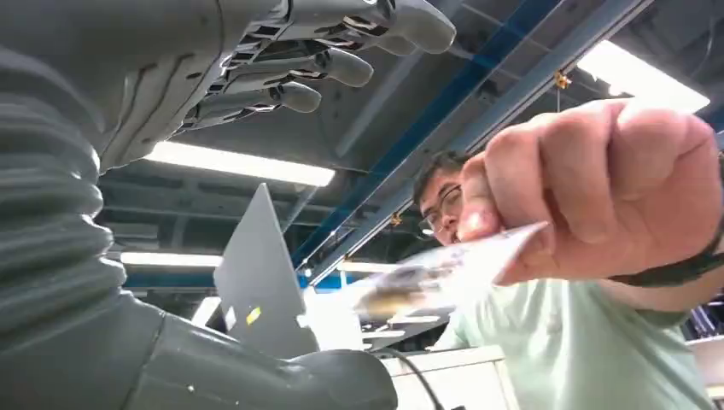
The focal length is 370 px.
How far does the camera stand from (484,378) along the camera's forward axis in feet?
1.318

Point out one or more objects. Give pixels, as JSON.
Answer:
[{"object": "card", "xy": [445, 273]}]

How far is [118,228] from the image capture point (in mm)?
3159

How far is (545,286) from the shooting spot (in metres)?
0.653

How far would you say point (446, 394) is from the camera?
371mm
